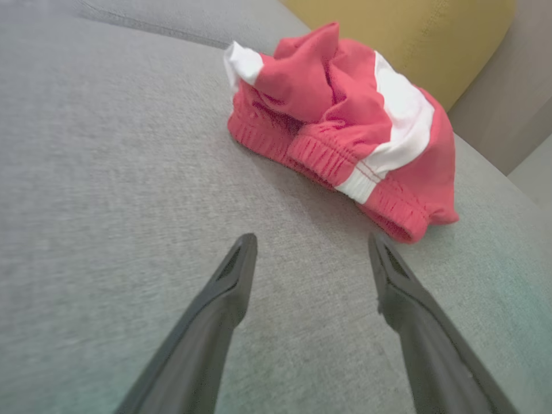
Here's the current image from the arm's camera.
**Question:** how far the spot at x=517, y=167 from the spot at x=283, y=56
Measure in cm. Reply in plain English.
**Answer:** The distance from the spot at x=517, y=167 to the spot at x=283, y=56 is 98.6 centimeters.

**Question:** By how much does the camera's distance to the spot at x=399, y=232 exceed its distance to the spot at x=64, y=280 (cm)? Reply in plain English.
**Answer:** The spot at x=399, y=232 is more remote from the camera than the spot at x=64, y=280 by 6.9 centimeters.

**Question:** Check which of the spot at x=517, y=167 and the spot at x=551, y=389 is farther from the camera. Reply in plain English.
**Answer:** From the camera's viewpoint, the farther of the spot at x=517, y=167 and the spot at x=551, y=389 is the spot at x=517, y=167.

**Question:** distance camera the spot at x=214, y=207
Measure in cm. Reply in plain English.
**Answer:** The spot at x=214, y=207 is at a depth of 14.1 centimeters.

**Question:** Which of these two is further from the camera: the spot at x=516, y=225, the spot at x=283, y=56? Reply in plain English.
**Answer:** Comparing how far the spot at x=516, y=225 and the spot at x=283, y=56 are from the camera, the farther is the spot at x=516, y=225.

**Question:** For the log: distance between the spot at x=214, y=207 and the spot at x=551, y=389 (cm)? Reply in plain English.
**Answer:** The 3D distance between the spot at x=214, y=207 and the spot at x=551, y=389 comes to 22.8 centimeters.

